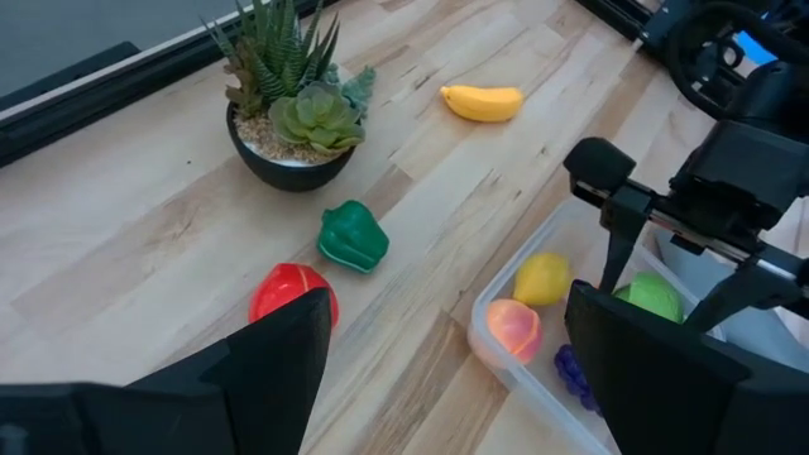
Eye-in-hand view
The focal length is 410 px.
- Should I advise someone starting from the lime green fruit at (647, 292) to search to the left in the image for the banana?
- Yes.
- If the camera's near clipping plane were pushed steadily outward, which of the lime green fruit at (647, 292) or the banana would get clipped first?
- The lime green fruit.
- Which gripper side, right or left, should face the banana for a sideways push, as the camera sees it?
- Right.
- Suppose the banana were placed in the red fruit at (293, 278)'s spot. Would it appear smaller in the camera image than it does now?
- No.
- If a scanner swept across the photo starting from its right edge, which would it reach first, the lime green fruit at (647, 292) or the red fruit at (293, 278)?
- The lime green fruit.
